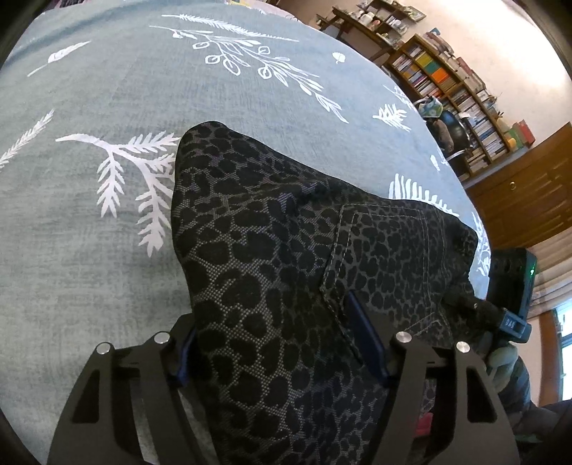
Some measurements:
Give the pixel coordinates of the dark leopard-print pants.
=> (272,228)
